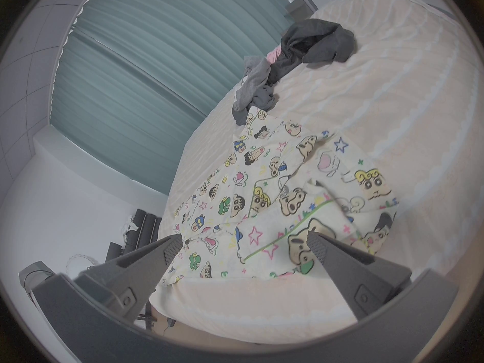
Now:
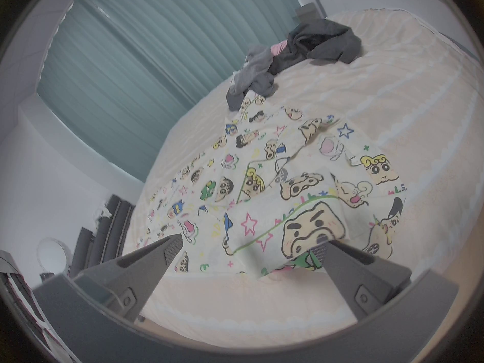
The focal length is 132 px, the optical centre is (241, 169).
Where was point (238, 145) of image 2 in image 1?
[246, 163]
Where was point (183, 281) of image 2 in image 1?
[208, 285]
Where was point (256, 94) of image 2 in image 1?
[258, 109]
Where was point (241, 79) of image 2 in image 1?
[242, 95]
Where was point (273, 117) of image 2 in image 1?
[275, 133]
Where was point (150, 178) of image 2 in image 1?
[172, 193]
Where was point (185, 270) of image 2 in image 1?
[209, 277]
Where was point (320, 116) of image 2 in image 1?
[316, 132]
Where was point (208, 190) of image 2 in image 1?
[224, 205]
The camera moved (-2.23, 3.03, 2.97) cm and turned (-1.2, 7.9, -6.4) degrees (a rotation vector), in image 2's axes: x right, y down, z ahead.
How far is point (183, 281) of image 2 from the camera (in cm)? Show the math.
In image 1: (208, 285)
Lens distortion: too large to triangulate
Estimated depth ≈ 17.8 cm
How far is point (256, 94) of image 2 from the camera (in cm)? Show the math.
In image 1: (258, 109)
Lens distortion: too large to triangulate
Estimated depth ≈ 35.0 cm
